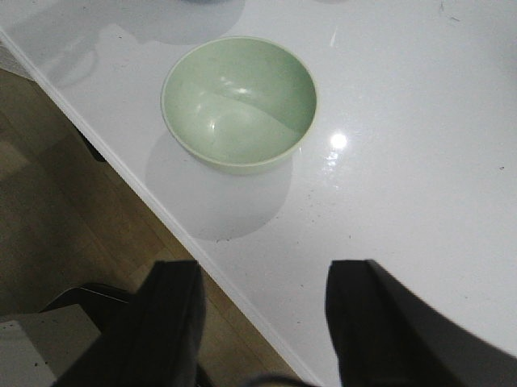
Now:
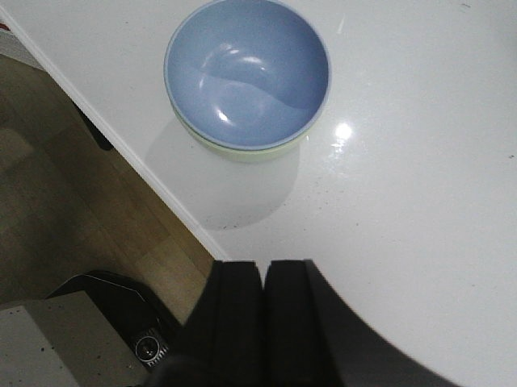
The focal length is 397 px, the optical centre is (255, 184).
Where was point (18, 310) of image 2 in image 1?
[11, 324]
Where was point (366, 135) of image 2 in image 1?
[358, 147]
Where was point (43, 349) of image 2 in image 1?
[36, 364]
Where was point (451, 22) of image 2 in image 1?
[441, 36]
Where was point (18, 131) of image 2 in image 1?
[12, 143]
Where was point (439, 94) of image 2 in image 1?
[429, 107]
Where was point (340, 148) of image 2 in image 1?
[332, 161]
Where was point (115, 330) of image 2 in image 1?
hidden
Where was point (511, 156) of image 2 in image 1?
[502, 168]
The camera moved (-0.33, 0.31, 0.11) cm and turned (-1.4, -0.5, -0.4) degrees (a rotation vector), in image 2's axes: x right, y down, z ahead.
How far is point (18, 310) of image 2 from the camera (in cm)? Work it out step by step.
Match in image 1: (11, 324)
Lens distortion: small
Without the rotation = (11, 324) rotated by (1.4, 0.5, 0.4) degrees = (17, 311)
Disparity in x = 17 - 18 = -1 px, too small to triangulate
Estimated depth ≈ 65.2 cm
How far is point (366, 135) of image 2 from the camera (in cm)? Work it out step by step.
Match in image 1: (358, 147)
Lens distortion: small
Without the rotation = (358, 147) rotated by (1.4, 0.5, 0.4) degrees = (362, 138)
Disparity in x = 362 - 366 = -4 px, too small to triangulate
Estimated depth ≈ 38.9 cm
